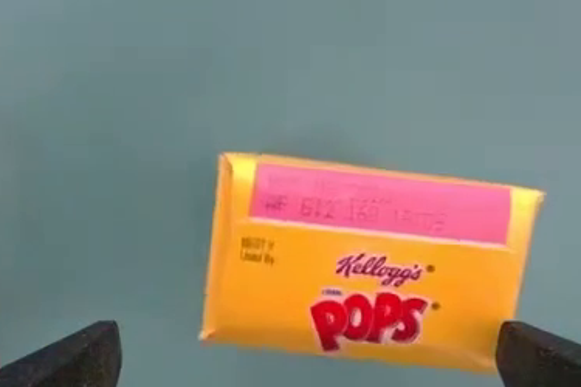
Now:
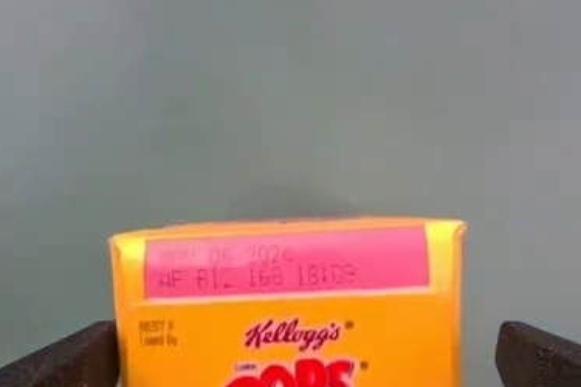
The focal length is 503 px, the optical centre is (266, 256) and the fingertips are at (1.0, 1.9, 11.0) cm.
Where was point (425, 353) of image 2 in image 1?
[490, 303]
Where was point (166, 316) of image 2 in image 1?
[268, 236]
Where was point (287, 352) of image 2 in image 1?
[371, 284]
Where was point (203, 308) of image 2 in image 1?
[303, 234]
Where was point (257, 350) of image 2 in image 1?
[345, 279]
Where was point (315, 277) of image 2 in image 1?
[407, 221]
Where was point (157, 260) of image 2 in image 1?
[266, 183]
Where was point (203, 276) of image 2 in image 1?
[308, 204]
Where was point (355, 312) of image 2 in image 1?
[437, 257]
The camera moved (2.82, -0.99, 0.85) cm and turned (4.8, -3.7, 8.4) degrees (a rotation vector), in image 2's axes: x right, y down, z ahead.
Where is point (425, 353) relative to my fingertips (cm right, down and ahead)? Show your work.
In image 1: (490, 303)
Lens distortion: small
Without the rotation = (490, 303) rotated by (-4.8, 3.7, -8.4) degrees = (540, 311)
Parallax in x = 540 - 425 = 115 px
Pixels from centre = 540 - 266 = 274 px
Depth = (focal length * move right - pixels from centre * move ahead) / parallax = (503 * 2.82 - 274 * 0.85) / 115 = (1418.46 - 232.9) / 115 = 1185.56 / 115 = 10.3 cm
Right of the camera = (x - centre x) * depth / focal length = (425 - 266) * 10.3 / 503 = 3.3 cm
Down from the camera = (y - centre y) * depth / focal length = (353 - 256) * 10.3 / 503 = 2.0 cm
From the fingertips = (right, down, depth) - fingertips = (3.3, 2.0, 10.3) - (1.0, 1.9, 11.0) = (2.3, 0.1, -0.7) cm
Would the fingertips close on that exact spot? maybe
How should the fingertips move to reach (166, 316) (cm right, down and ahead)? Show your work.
In image 1: (268, 236)
Lens distortion: small
Without the rotation = (268, 236) rotated by (-4.8, 3.7, -8.4) degrees = (301, 276)
Parallax in x = 301 - 166 = 135 px
Pixels from centre = 301 - 266 = 35 px
Depth = (focal length * move right - pixels from centre * move ahead) / parallax = (503 * 2.82 - 35 * 0.85) / 135 = (1418.46 - 29.75) / 135 = 1388.71 / 135 = 10.3 cm
Right of the camera = (x - centre x) * depth / focal length = (166 - 266) * 10.3 / 503 = -2.0 cm
Down from the camera = (y - centre y) * depth / focal length = (316 - 256) * 10.3 / 503 = 1.2 cm
From the fingertips = (right, down, depth) - fingertips = (-2.0, 1.2, 10.3) - (1.0, 1.9, 11.0) = (-3.0, -0.7, -0.7) cm
Would the fingertips close on that exact spot? maybe
